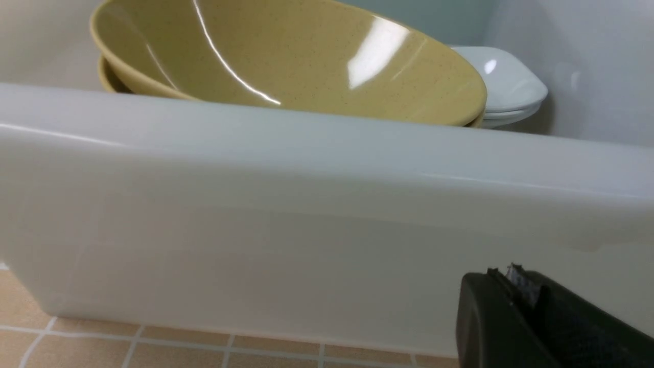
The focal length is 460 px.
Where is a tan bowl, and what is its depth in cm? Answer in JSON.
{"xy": [307, 55], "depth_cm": 34.7}
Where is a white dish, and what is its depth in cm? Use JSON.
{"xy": [516, 88], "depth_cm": 40.1}
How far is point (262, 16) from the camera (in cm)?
33.9
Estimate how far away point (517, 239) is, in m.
0.148
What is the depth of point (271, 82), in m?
0.337
